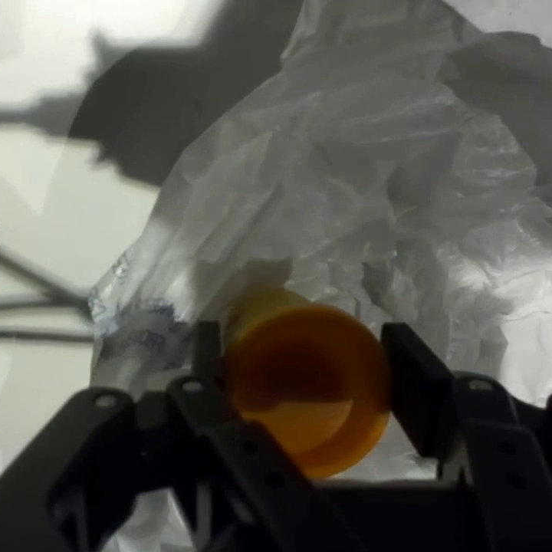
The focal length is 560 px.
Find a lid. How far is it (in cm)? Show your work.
Location: (307, 402)
Endpoints: (233, 306), (378, 441)
Span in the image = √((378 − 233)² + (441 − 306)²) = 198 px
Physical span ≈ 5.9 cm
Depth = focal length × physical span ÷ span in the image = 560 × 5.9 ÷ 198 = 16.7 cm
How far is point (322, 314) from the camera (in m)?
0.158
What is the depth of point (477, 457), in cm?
9.3
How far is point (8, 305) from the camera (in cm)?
22.5
